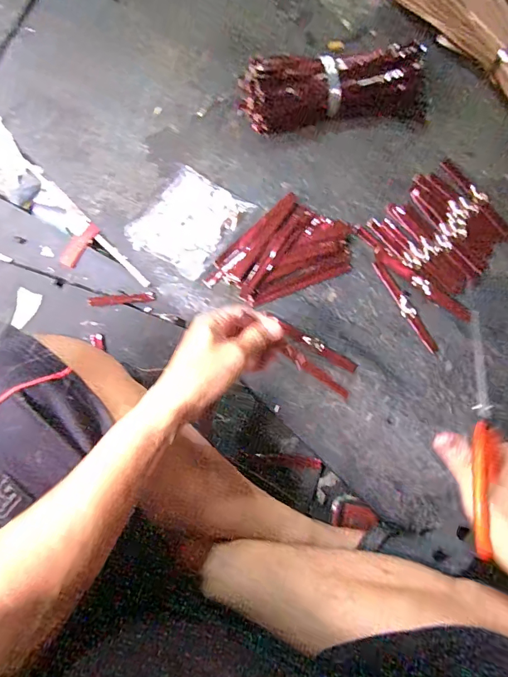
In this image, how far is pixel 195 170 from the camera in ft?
1.95

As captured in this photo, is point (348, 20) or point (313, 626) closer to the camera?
point (313, 626)

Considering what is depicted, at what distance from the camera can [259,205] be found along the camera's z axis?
0.58 meters

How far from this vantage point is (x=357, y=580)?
0.41 meters

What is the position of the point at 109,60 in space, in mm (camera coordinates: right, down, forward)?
(-218, -420, 628)

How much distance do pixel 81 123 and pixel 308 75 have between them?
33.4cm

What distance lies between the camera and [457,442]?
352 mm

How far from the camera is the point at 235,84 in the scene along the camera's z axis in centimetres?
61.3

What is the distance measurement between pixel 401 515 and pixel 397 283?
0.30 m

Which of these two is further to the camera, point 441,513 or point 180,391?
point 441,513

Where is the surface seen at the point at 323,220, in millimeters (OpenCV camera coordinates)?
(94, -160, 565)

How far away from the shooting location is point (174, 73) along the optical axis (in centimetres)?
62.6

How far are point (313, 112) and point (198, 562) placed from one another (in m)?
0.59

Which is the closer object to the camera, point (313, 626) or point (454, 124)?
point (313, 626)

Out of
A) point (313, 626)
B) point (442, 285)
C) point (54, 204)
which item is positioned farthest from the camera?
point (54, 204)

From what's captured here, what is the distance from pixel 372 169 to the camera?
0.59 meters

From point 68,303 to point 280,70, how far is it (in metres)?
0.43

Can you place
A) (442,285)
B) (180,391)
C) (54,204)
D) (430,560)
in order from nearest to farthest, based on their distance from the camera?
1. (180,391)
2. (430,560)
3. (442,285)
4. (54,204)

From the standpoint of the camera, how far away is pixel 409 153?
1.940 feet

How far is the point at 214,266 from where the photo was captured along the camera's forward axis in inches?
22.14

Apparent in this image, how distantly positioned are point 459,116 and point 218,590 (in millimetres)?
696

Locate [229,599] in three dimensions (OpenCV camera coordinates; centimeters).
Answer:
(-2.4, 25.9, 41.3)

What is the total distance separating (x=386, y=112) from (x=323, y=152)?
102 mm
